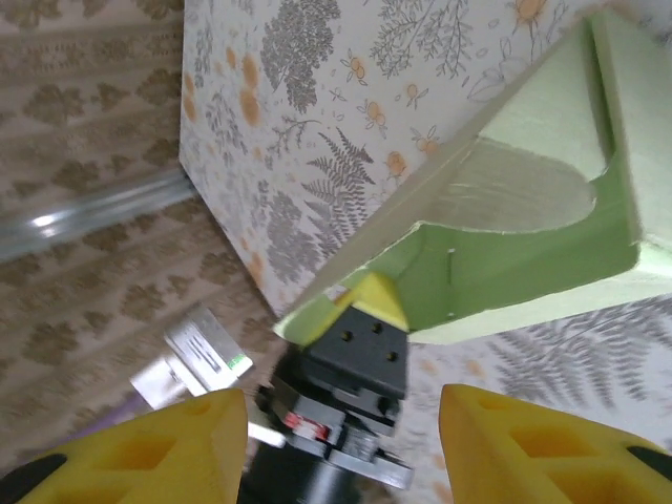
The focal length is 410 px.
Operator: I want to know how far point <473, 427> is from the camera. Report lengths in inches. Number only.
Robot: 3
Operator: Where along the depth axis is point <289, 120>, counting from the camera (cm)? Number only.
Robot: 41
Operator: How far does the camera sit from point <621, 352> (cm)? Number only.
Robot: 24
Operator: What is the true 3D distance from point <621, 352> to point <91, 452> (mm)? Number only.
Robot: 273
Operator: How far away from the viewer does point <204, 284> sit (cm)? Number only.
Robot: 72
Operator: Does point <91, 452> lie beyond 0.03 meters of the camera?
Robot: yep
